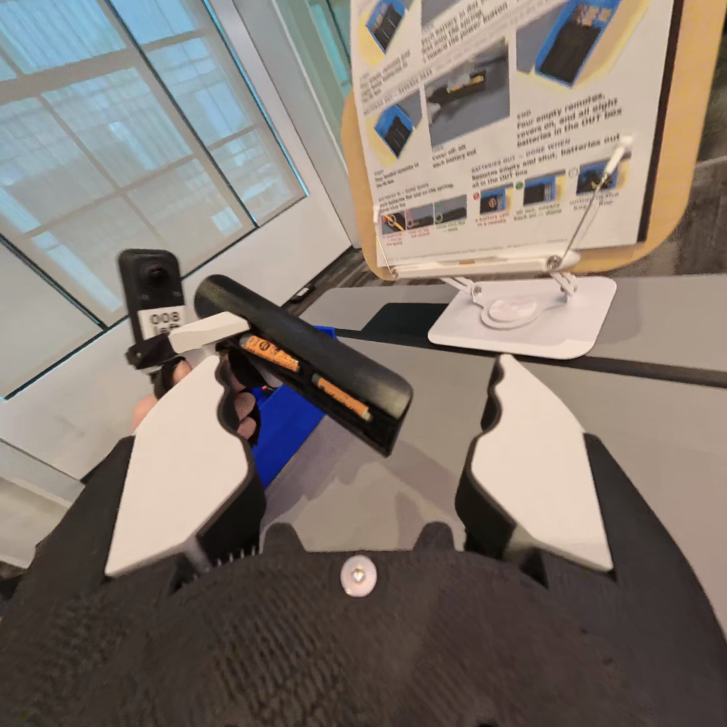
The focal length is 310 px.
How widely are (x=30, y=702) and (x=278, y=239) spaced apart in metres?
3.407

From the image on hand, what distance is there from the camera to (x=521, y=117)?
26.4 centimetres

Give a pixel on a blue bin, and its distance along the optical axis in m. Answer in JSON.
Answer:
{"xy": [283, 428], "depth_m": 0.424}

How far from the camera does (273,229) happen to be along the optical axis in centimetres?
303.1

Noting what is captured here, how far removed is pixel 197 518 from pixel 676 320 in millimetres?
473

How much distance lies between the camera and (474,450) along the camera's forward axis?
0.256ft

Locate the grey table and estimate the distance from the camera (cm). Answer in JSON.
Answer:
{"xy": [629, 432], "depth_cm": 27.6}

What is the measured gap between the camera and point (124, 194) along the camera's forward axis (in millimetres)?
2291

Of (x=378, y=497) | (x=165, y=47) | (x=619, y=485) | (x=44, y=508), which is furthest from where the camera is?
(x=165, y=47)

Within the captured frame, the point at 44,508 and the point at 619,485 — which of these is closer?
the point at 619,485

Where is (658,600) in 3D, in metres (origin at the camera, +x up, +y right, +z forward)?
(-0.039, 0.049, 0.051)

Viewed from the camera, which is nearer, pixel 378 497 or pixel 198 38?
pixel 378 497

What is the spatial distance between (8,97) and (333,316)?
9.250 feet

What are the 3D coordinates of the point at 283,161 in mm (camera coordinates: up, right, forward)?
(2039, -807, 3073)

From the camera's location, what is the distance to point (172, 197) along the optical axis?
98.18 inches

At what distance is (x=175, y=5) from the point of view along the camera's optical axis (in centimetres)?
233.7

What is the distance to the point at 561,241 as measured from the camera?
10.84 inches

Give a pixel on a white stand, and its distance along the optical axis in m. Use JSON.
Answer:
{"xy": [523, 314], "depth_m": 0.429}

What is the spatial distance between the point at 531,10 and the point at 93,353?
9.547 ft

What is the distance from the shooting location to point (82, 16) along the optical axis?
2.023 m
